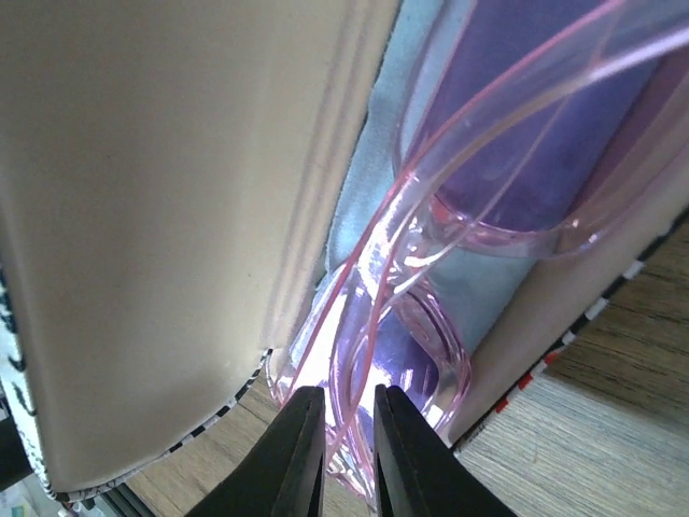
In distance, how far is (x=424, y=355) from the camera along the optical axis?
0.356 feet

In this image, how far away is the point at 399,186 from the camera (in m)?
0.104

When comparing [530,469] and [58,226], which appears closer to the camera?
[58,226]

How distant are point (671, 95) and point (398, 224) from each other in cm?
5.8

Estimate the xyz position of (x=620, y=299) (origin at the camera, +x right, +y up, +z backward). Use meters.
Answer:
(0.055, -0.008, -0.082)

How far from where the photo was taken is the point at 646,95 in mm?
73

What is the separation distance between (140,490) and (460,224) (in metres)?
0.338

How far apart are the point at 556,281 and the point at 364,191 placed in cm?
5.1

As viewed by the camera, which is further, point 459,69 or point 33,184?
point 459,69

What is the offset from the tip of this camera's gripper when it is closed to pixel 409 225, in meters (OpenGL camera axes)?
(0.015, 0.043, -0.010)

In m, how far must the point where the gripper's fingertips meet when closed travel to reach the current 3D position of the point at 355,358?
0.025

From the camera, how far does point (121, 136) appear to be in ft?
0.229

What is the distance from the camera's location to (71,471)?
86 mm

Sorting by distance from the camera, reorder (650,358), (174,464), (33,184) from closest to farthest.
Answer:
(33,184), (650,358), (174,464)

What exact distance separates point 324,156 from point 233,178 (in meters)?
0.028

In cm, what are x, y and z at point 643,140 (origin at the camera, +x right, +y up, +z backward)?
(5.4, 2.1, -7.5)

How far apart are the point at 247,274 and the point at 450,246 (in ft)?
0.166

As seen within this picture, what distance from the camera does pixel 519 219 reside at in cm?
9.1

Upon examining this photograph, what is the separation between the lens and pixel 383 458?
8.1cm

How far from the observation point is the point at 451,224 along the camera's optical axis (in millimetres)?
99

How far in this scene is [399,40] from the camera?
0.305 feet

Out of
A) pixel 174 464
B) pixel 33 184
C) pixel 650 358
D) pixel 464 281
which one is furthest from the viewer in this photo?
pixel 174 464

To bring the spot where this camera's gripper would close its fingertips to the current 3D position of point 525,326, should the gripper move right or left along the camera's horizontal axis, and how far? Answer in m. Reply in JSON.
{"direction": "right", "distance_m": 0.041}

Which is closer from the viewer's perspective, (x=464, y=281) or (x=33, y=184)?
(x=33, y=184)

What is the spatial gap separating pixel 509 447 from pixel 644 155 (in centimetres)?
7.6

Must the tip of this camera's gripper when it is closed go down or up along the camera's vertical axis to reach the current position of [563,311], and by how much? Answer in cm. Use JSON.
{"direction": "up", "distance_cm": 2.3}

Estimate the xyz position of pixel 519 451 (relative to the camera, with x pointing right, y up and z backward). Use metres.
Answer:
(0.045, -0.050, -0.107)
